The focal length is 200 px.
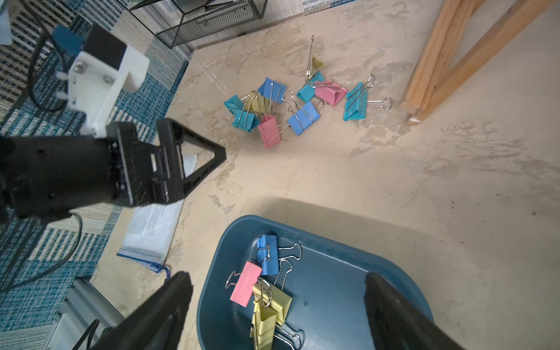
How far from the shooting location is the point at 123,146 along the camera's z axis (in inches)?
6.05

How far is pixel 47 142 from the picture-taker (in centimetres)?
13.6

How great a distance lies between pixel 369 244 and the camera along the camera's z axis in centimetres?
25.6

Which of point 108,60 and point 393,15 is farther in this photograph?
point 393,15

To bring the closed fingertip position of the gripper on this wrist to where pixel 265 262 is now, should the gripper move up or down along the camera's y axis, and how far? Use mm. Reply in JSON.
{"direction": "down", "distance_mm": 68}

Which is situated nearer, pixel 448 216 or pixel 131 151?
pixel 131 151

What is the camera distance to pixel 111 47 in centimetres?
17.0

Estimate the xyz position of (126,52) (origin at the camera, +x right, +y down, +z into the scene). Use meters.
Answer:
(-0.136, -0.102, 0.179)

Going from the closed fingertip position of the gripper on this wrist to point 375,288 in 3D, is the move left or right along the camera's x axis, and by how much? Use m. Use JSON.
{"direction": "right", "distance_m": 0.043}

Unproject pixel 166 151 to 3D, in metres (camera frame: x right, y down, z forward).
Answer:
(-0.090, -0.016, 0.162)

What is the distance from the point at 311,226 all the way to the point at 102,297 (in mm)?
518

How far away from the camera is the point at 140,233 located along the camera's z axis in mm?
454

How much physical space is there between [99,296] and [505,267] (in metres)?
0.718

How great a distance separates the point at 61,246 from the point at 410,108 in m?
0.793

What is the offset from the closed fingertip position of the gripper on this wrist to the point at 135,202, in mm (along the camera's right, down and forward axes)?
(-111, -29, 59)

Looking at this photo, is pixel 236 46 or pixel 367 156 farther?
pixel 236 46

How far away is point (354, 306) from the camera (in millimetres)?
238

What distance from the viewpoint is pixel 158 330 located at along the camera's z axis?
0.074 meters

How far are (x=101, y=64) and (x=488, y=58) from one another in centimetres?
34.4

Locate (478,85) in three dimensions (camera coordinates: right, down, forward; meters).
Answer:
(0.271, -0.110, 0.264)

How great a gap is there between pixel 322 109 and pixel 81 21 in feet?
2.058

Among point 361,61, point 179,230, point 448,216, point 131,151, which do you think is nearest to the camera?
point 131,151

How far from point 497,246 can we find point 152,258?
1.745 ft

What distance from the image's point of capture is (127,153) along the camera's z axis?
155mm

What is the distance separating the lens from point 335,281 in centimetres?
25.6

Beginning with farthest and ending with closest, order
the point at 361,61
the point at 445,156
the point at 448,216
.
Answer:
the point at 361,61 > the point at 445,156 > the point at 448,216

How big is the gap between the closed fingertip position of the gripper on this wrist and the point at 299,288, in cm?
20.5
